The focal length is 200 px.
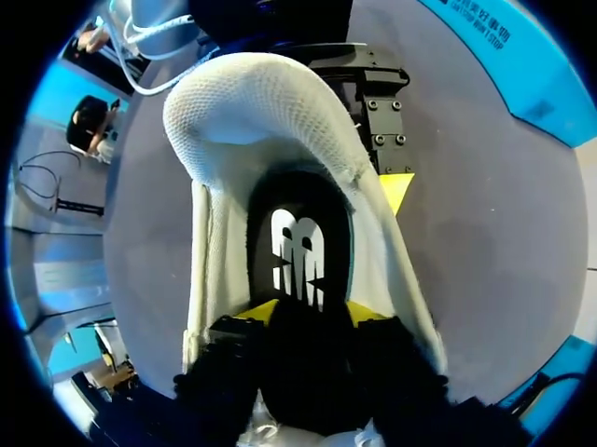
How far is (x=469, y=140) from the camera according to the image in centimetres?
12.4

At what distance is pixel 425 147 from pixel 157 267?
0.291 metres

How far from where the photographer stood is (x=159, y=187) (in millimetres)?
171

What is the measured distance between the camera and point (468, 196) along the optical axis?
124 mm

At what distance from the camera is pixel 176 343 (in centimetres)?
16.2

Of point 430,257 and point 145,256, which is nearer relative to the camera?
point 430,257

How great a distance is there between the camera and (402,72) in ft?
0.242

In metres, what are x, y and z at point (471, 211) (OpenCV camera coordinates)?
(0.132, -0.014, 0.123)

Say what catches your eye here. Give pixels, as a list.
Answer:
- black insole (298, 248)

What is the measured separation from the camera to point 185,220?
0.162 m

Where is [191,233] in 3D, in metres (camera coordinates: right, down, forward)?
(-0.113, 0.004, 0.160)

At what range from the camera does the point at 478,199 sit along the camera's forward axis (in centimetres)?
12.2

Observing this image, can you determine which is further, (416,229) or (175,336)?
(175,336)

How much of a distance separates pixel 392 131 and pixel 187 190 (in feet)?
0.592

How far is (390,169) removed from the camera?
8.9 centimetres

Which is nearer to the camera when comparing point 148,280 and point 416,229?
point 416,229

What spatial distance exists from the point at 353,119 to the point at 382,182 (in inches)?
3.35

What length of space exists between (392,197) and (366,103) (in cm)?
5.2
